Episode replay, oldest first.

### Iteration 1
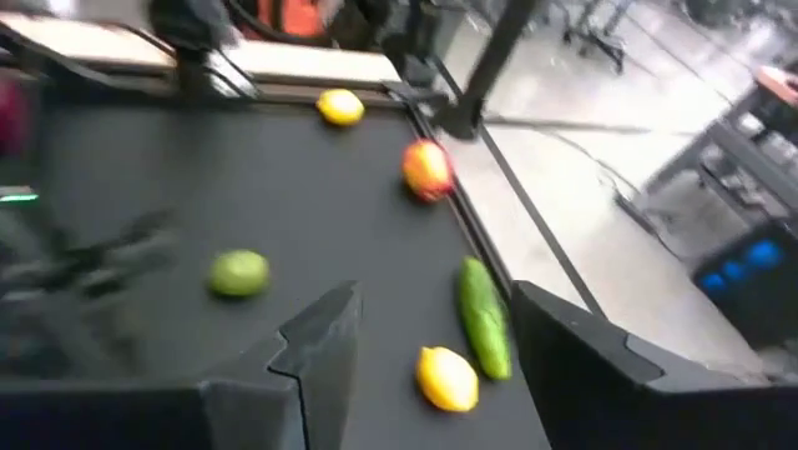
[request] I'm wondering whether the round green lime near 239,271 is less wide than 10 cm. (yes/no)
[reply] Yes.

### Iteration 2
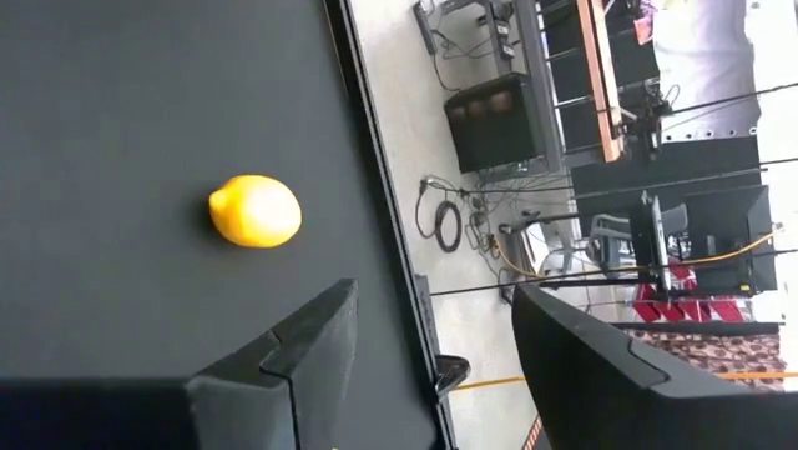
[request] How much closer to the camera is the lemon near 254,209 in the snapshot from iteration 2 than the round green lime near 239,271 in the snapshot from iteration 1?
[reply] 14.0 cm.
